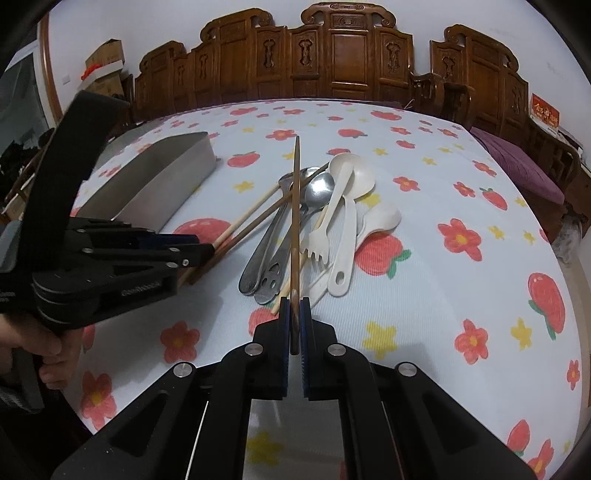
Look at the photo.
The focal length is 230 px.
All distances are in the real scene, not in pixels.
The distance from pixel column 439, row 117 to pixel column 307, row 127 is 49 centimetres.
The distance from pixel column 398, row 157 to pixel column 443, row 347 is 28 centimetres.
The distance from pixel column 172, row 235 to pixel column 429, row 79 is 85 centimetres.
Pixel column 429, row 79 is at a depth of 50 centimetres.
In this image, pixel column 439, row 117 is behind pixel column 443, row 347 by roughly 41 centimetres.
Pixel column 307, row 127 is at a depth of 40 centimetres.
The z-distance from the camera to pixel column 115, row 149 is 57 centimetres.
